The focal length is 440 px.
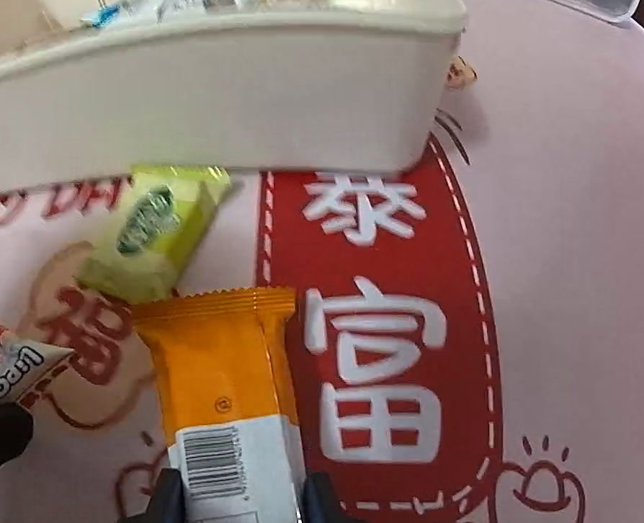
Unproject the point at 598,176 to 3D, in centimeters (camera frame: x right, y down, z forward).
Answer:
(16.8, -6.1, 22.6)

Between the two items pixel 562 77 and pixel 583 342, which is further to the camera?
pixel 562 77

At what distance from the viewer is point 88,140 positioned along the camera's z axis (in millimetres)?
181

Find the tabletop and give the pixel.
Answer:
[639, 275]

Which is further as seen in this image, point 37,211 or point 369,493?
point 37,211

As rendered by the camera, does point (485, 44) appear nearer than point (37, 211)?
No

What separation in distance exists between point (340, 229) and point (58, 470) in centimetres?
14.9

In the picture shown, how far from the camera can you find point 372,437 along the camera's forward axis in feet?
0.457

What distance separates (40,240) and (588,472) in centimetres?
26.6

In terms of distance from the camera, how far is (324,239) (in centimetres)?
18.7

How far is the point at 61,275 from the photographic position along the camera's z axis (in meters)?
0.176

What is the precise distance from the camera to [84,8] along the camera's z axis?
0.318 meters

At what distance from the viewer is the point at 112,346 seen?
15.6cm

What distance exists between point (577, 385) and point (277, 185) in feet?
0.513

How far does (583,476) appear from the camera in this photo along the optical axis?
132mm

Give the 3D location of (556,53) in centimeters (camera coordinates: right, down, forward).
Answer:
(21.2, -19.5, 32.2)

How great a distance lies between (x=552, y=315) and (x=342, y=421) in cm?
10.3

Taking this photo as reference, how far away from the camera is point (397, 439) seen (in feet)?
0.457
